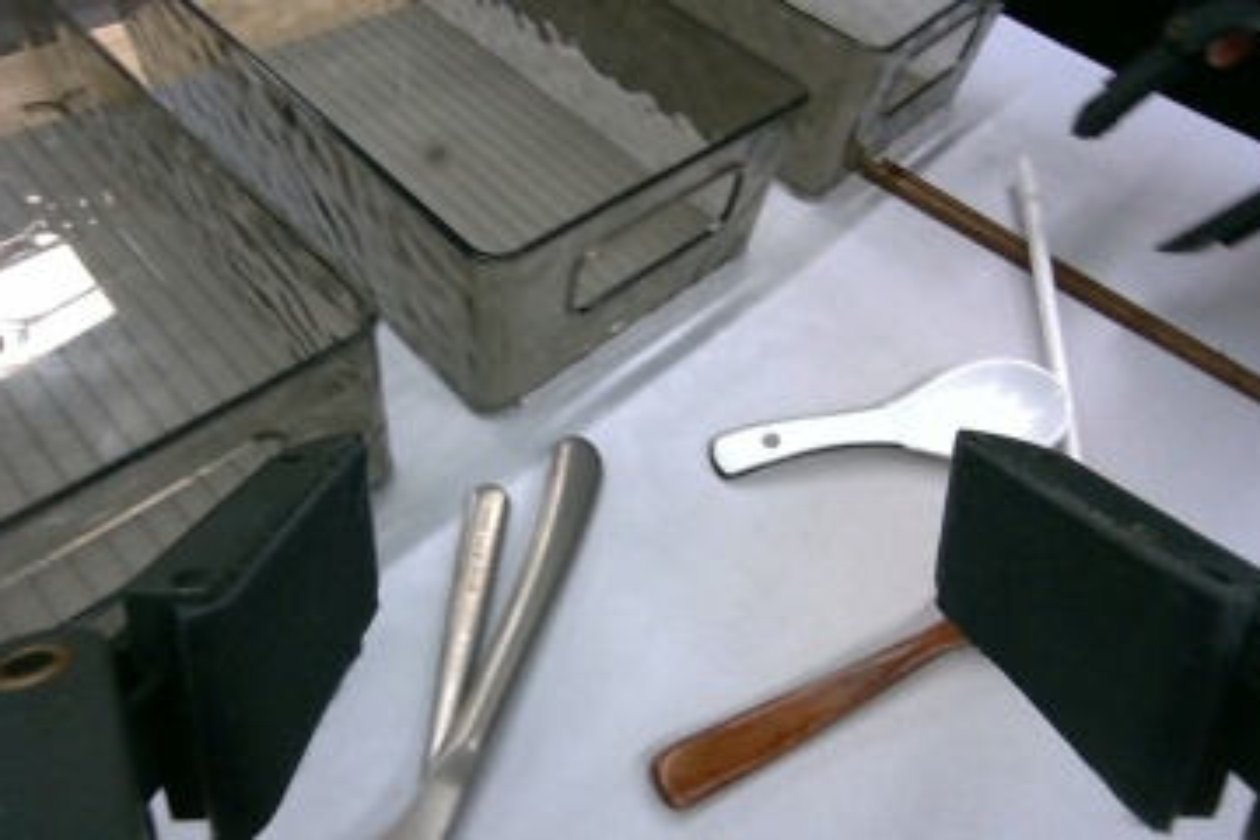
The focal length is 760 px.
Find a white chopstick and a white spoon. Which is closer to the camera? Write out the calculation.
White chopstick: at (1027, 190), depth ≈ 38.6 cm
White spoon: at (1002, 397), depth ≈ 28.3 cm
Comparison: 28.3 < 38.6
Answer: white spoon
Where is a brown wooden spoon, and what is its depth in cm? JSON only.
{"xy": [708, 761], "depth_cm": 20.8}
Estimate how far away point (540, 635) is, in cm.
22.8
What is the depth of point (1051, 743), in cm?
22.7
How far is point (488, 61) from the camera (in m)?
0.390
